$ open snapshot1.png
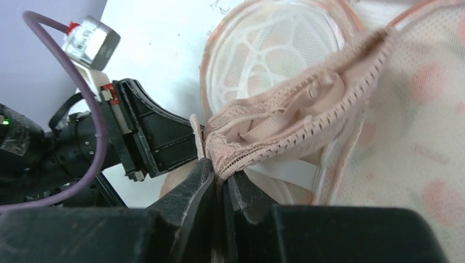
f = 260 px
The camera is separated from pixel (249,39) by 0.291 m.
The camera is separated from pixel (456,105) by 0.184 m.
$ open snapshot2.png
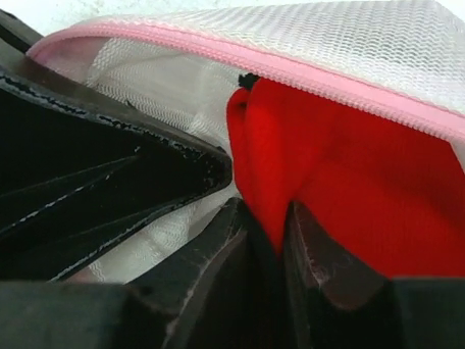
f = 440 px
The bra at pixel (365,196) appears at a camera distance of 0.150 m.
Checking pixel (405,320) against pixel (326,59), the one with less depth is pixel (405,320).
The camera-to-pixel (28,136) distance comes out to 0.103 m.
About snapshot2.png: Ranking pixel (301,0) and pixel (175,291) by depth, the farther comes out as pixel (301,0).
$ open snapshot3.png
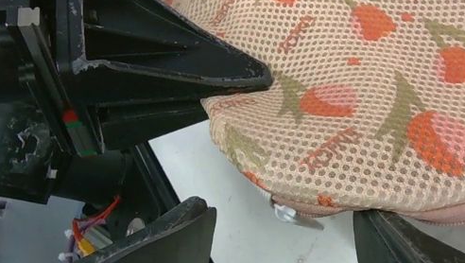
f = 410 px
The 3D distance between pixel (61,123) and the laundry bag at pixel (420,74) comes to 0.152 m.
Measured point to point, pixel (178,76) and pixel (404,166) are 0.099 m apart.
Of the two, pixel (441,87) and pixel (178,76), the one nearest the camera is pixel (441,87).
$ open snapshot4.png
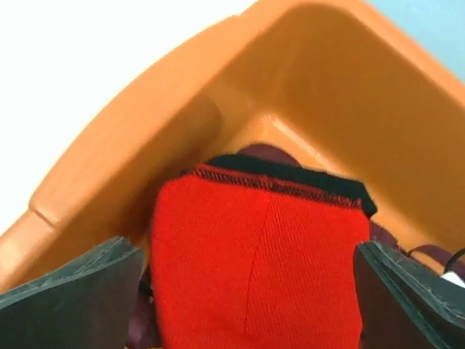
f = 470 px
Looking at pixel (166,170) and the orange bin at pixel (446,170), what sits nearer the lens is pixel (166,170).
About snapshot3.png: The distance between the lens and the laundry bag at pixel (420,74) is 0.158 m.
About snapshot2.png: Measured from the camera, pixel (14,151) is 0.104 m away.
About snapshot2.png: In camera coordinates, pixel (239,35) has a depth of 0.090 m.
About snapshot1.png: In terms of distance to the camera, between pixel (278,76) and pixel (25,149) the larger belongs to pixel (278,76).
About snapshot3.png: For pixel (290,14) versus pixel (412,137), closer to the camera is pixel (412,137).
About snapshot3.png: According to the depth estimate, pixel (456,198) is 0.122 m from the camera.
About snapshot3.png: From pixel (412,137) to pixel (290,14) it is 0.090 m.
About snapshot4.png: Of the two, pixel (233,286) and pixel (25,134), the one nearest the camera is pixel (233,286).
